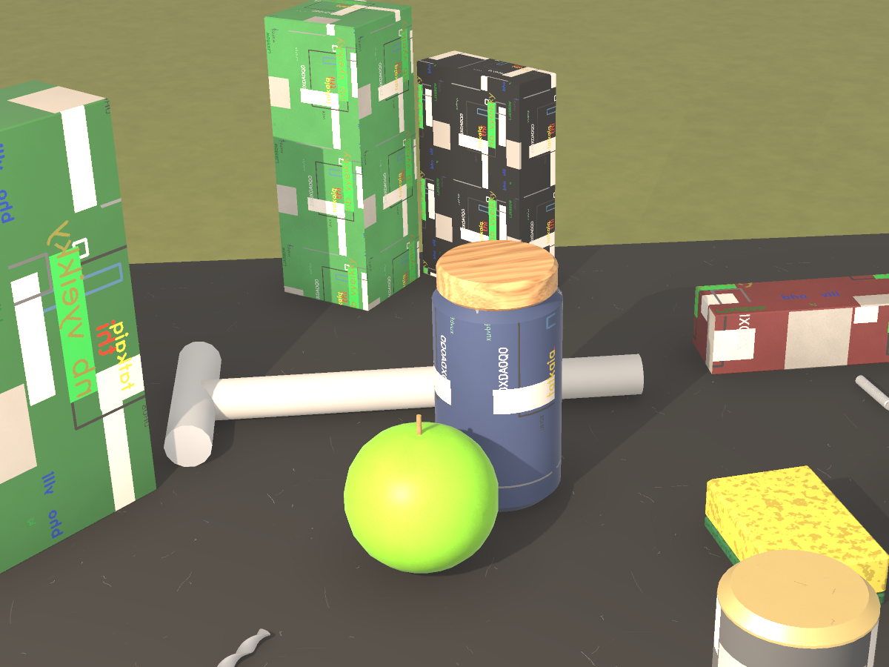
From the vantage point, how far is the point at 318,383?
88.1 cm

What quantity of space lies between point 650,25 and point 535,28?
13.51 inches

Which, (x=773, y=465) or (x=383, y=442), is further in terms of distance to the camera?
(x=773, y=465)

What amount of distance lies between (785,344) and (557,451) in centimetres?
21.1

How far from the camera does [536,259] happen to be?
0.761 meters

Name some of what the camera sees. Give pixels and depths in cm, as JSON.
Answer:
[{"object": "sponge", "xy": [790, 521], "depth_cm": 72.5}]

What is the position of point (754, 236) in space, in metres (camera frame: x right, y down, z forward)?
(0.598, -0.188, 2.874)

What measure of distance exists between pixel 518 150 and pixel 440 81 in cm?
7.9

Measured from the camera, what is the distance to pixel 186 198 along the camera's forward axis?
313.9cm

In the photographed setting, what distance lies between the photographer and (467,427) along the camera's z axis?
2.521ft

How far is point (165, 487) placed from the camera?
823 mm

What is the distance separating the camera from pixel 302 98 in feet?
3.246

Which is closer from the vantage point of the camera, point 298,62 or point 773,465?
point 773,465

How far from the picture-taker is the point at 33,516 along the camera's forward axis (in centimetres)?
75.6

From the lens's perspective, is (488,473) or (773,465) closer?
(488,473)

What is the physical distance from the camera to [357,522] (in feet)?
2.360

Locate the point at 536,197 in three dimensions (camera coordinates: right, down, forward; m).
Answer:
(0.062, -0.092, 1.009)

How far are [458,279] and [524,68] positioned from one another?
11.84 inches
